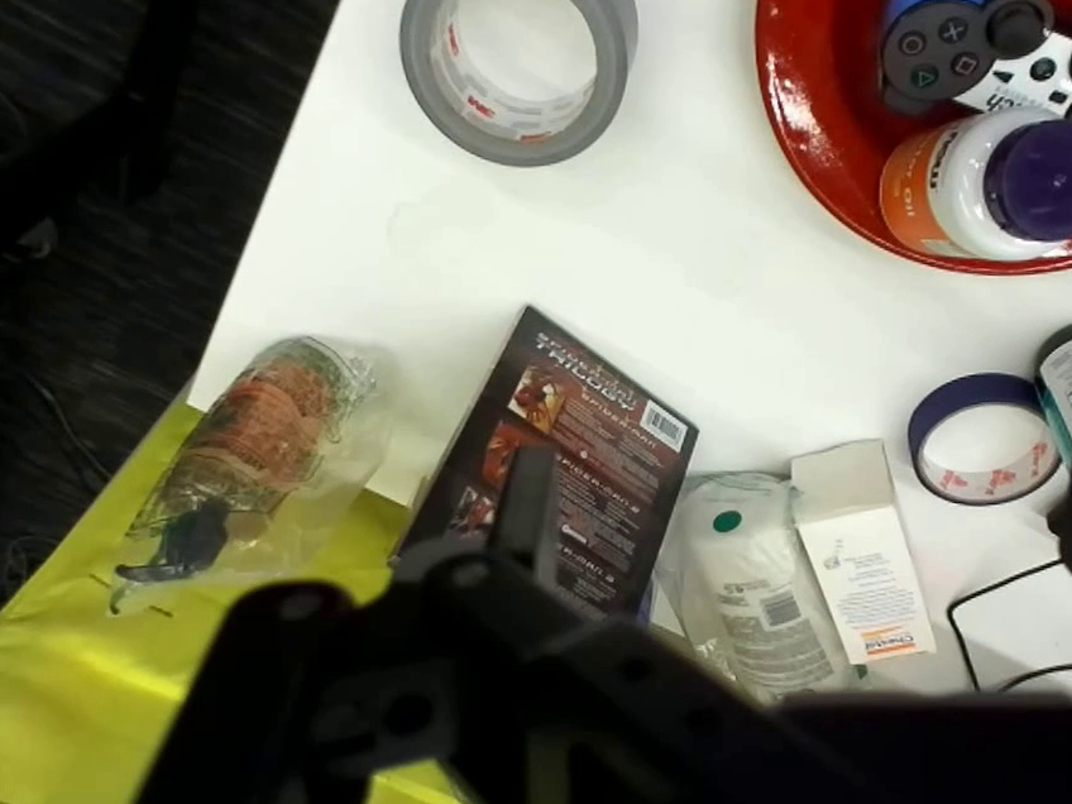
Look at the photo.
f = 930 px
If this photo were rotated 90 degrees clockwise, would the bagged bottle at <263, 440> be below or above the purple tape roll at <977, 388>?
Above.
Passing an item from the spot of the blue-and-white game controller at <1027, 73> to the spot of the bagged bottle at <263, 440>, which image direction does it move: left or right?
Left.
